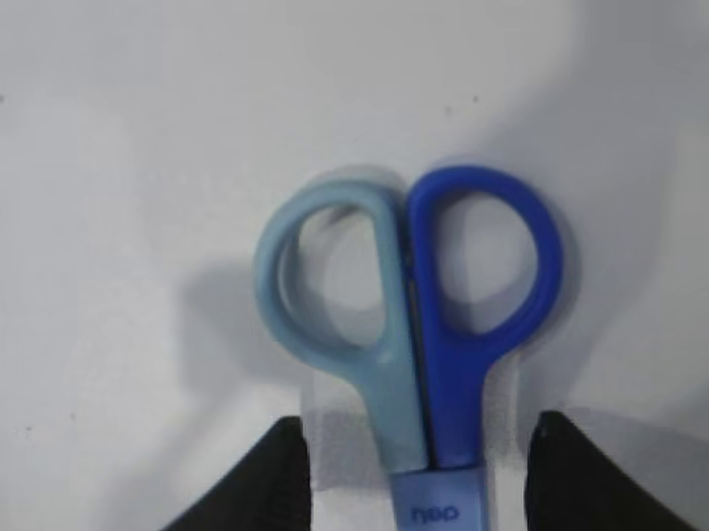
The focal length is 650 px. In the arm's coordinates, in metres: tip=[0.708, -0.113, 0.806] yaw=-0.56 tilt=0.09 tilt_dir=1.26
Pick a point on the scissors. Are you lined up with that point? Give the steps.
Scissors: pixel (439, 402)
Where the gripper would land: (415, 432)
Offset right in the image ~ 0.004 m
Offset up in the image ~ 0.007 m
Image right, in the arm's axes = (cos(yaw), sin(yaw)) = (cos(-0.56), sin(-0.56)) = (0.847, -0.531)
Image up, in the arm's axes = (-sin(yaw), cos(yaw)) = (0.531, 0.847)
Move = offset right * image right + offset up * image up = 0.004 * (0.847, -0.531) + 0.007 * (0.531, 0.847) = (0.007, 0.004) m
Target = tip + move = (0.708, -0.113) + (0.007, 0.004) = (0.715, -0.109) m
Length of the move = sqrt(0.007**2 + 0.004**2) = 0.008 m
Lined up (within 0.02 m)? 0.008 < 0.02, so yes
